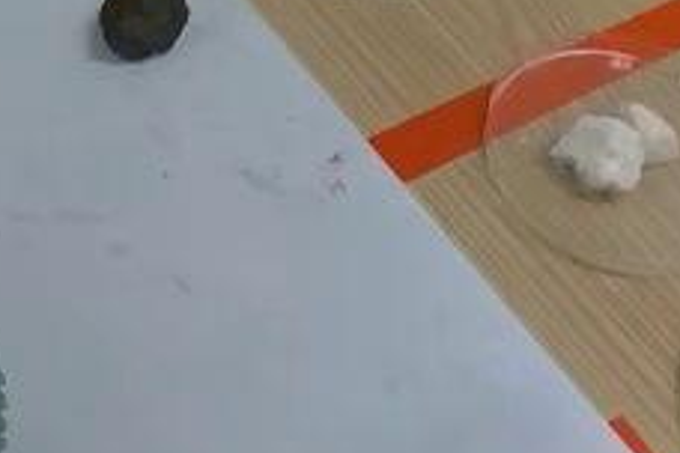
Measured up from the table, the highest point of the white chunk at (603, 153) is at 15 millimetres.
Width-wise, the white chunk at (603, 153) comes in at 27 millimetres.
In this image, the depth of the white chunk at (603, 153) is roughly 363 millimetres.
